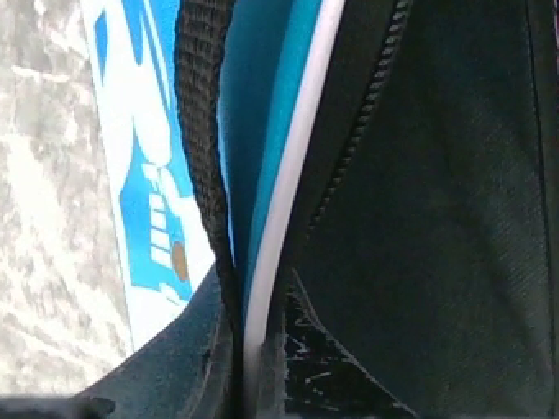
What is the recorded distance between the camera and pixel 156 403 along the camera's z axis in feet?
0.257

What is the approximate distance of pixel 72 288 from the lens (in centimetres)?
37.6

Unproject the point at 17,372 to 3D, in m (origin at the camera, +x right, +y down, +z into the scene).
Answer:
(-0.145, 0.090, 0.396)

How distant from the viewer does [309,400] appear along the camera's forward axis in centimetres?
8.0

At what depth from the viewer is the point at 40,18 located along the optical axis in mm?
328

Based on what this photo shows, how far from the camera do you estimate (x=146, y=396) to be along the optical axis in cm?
8.1

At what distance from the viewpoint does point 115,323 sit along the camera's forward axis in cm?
38.1

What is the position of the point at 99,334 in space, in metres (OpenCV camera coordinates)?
(-0.097, 0.067, 0.384)

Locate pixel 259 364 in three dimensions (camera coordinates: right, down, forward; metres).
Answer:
(-0.002, 0.020, 0.092)

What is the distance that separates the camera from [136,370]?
8.9 cm

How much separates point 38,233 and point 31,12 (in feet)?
0.365

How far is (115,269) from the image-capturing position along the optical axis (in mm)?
369

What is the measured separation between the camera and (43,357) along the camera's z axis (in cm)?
39.2
